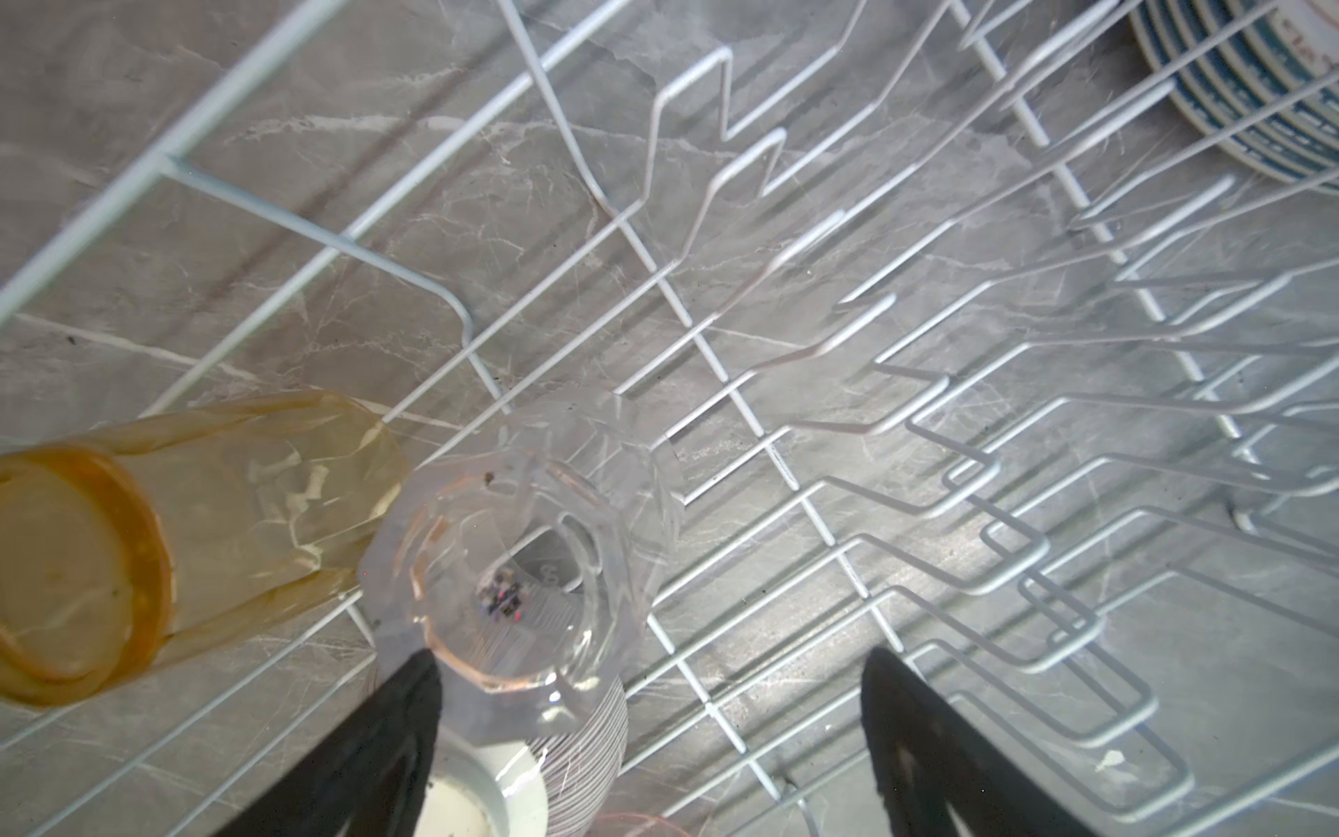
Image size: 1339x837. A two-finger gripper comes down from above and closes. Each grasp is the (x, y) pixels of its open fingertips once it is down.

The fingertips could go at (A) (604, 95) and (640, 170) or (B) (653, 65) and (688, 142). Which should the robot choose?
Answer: B

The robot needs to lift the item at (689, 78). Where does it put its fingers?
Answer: [[651, 69], [697, 122]]

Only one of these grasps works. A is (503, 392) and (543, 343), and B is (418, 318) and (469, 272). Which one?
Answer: B

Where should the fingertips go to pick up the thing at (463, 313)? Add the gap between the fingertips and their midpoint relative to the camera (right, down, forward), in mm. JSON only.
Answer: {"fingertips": [[423, 319], [466, 272]], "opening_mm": 28, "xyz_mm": [-94, -49, 213]}

